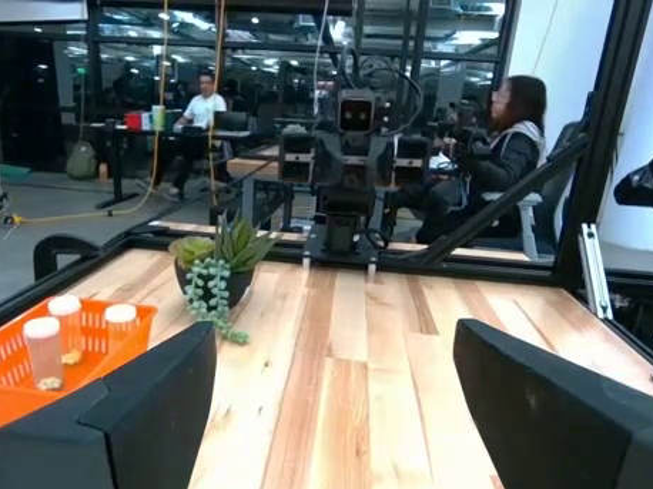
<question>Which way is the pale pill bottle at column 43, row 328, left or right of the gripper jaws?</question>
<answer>Left.</answer>
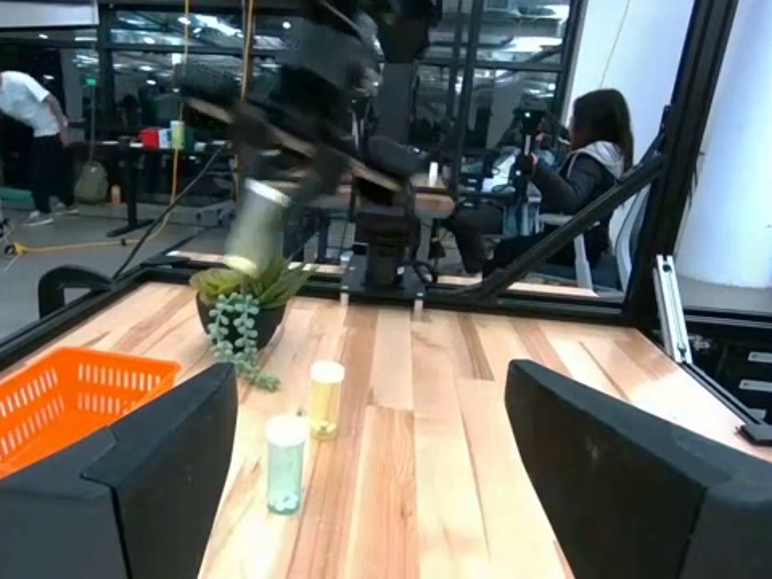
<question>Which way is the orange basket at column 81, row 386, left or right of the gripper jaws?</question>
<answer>Left.</answer>
